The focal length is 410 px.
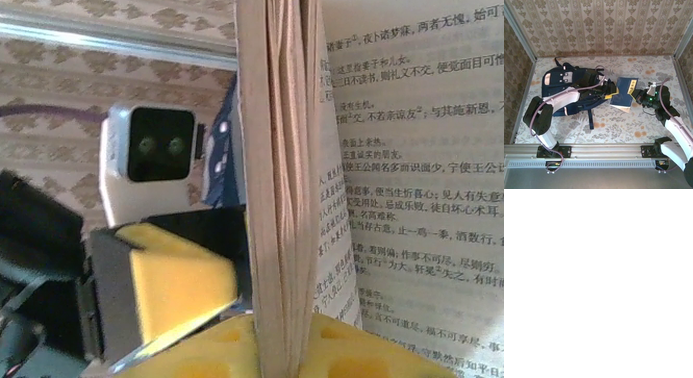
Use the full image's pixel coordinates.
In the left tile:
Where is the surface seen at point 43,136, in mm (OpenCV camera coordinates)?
(-398, -102, 796)

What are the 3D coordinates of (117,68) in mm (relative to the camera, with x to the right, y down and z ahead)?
(-284, -255, 864)

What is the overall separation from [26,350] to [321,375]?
0.27 meters

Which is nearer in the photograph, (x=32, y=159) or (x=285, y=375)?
(x=285, y=375)

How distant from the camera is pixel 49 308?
28.4 centimetres

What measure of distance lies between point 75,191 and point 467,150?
2.594 ft

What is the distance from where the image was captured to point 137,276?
0.15 metres

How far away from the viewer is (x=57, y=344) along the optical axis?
270mm

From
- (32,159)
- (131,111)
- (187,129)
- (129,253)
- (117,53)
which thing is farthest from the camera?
(117,53)

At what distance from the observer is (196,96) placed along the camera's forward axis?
2.983 ft

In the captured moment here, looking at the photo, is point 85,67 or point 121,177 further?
point 85,67

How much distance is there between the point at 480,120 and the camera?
0.11 m

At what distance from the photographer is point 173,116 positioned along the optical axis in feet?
0.73

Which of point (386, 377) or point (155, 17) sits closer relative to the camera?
point (386, 377)

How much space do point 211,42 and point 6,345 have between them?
75.7 cm

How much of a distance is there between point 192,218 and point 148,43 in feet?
2.42

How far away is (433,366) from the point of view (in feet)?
0.22

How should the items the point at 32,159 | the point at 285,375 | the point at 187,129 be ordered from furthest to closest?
the point at 32,159 → the point at 187,129 → the point at 285,375

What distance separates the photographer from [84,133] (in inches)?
32.26

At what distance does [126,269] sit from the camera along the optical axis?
0.16m

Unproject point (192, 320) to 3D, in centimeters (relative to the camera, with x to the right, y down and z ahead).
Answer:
(-2.2, 4.9, 15.2)

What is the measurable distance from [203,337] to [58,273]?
0.680 feet

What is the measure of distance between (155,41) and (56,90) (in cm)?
22.5
